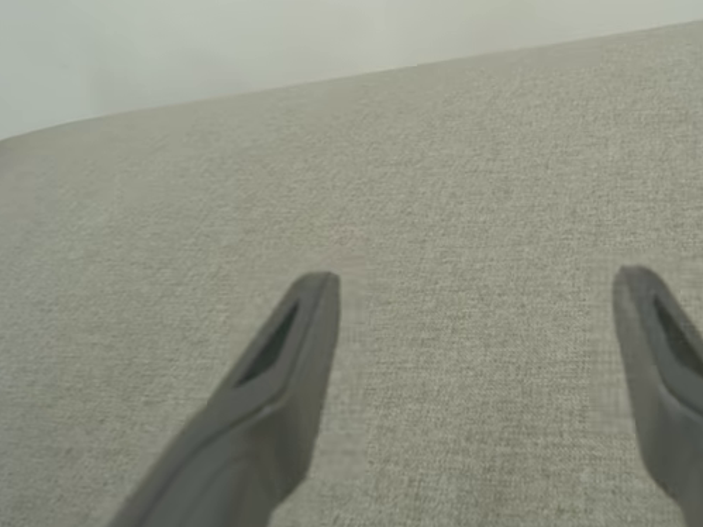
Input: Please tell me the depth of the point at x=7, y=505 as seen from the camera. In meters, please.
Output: 0.242 meters
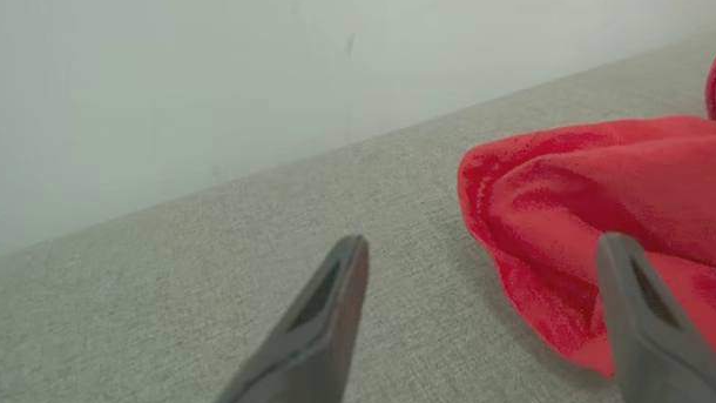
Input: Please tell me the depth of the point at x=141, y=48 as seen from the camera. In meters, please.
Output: 0.413 meters
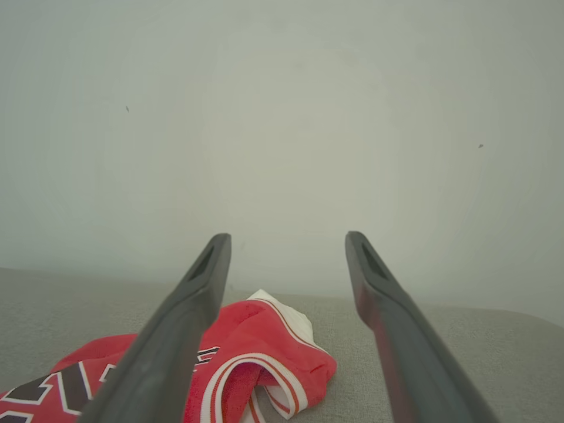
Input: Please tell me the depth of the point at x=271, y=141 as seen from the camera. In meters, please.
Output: 0.489 meters
